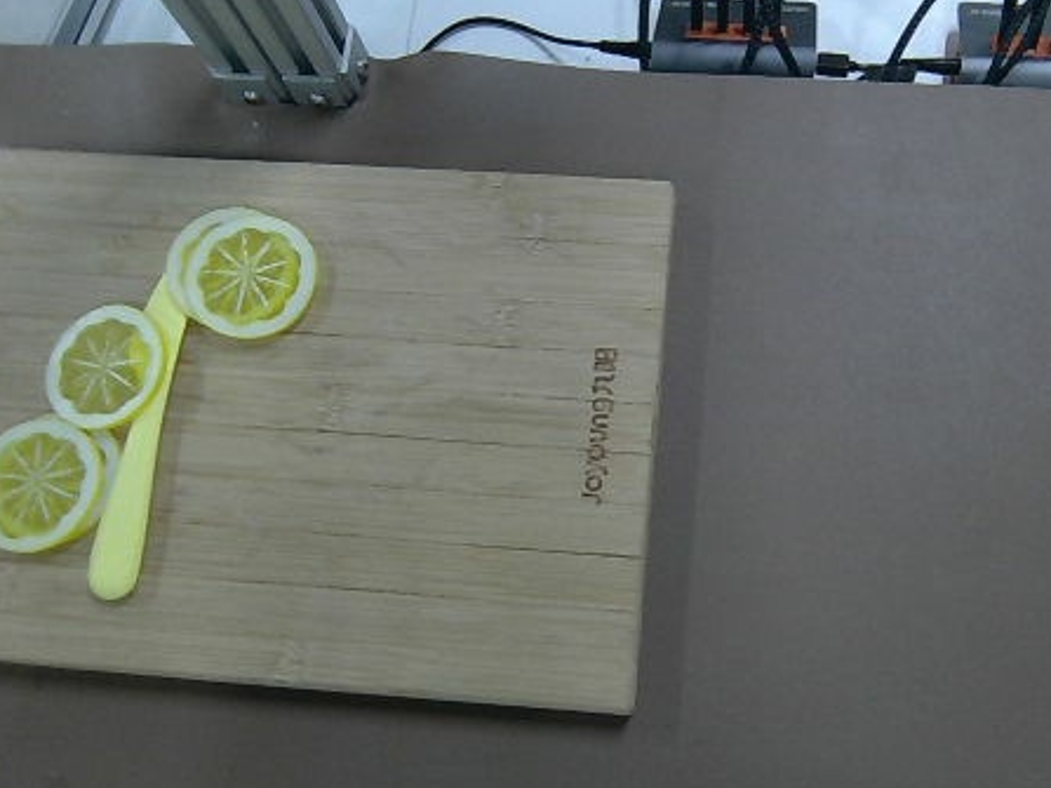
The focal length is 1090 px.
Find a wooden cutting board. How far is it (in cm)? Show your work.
Position in the image: (403, 490)
Edge pixels: (261, 683), (301, 165)
Apparent size = √((301 - 261)² + (683 - 165)²) = 520 px
Real size ≈ 23.8 cm
Distance from the camera = focal length · real size / apparent size = 1090 · 23.8 / 520 = 49.9 cm
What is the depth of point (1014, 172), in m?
0.51
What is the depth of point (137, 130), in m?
0.54
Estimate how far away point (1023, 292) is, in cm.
49.2
